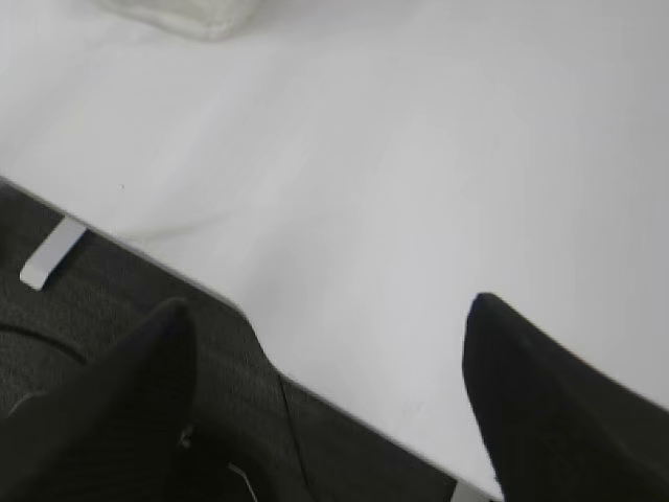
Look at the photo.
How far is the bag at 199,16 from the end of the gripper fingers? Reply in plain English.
From the end effector fingertips to the bag at 199,16 it is 40.4 centimetres.
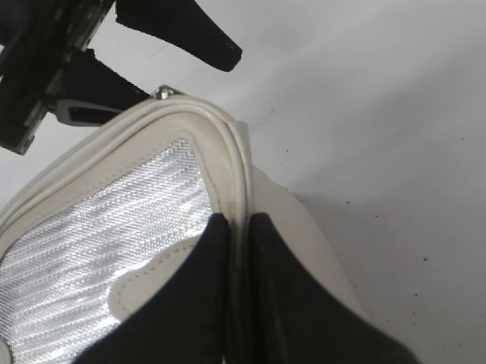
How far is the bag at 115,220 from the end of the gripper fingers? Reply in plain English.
From the end effector fingertips to the bag at 115,220 it is 5.5 centimetres.
